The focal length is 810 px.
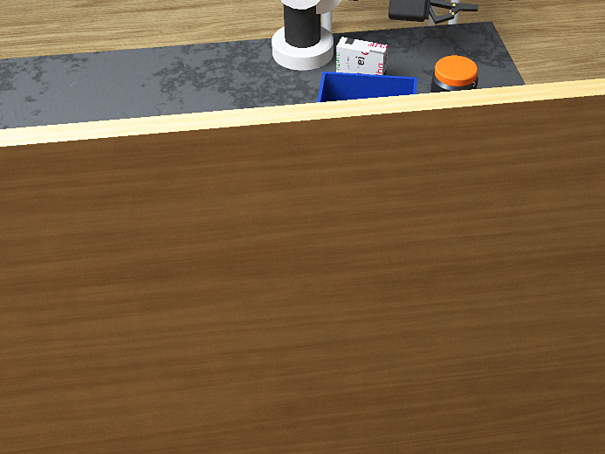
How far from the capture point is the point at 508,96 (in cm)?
61.6

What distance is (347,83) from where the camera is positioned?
4.352 feet

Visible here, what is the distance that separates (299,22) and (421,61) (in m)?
0.237

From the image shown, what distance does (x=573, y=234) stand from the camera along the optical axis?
0.729m

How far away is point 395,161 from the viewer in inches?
25.16

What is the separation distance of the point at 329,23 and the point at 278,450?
1.727m

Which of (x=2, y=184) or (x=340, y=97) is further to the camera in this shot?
(x=340, y=97)

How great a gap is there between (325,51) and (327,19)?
1030 millimetres

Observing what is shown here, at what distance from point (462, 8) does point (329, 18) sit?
1101 millimetres

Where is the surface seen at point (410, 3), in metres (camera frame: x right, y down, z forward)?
(0.183, -0.379, 1.364)

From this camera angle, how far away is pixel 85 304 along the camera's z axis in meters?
0.716

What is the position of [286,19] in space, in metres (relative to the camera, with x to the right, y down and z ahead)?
(-0.027, -0.363, 1.413)

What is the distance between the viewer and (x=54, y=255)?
66.8cm

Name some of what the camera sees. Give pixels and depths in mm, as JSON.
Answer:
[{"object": "box", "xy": [360, 57], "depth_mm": 1365}]

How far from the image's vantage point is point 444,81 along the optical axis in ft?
4.082

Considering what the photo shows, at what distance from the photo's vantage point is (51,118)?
136.2 cm

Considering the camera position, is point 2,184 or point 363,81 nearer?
point 2,184

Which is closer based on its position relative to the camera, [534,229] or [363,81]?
[534,229]
